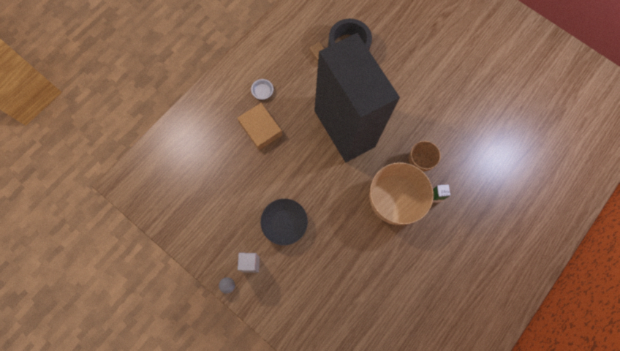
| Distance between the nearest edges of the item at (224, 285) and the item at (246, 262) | 2.3 centimetres |
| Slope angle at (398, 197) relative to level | 0° |
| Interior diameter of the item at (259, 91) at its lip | 4.4 centimetres |
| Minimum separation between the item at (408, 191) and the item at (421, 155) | 1.0 centimetres |
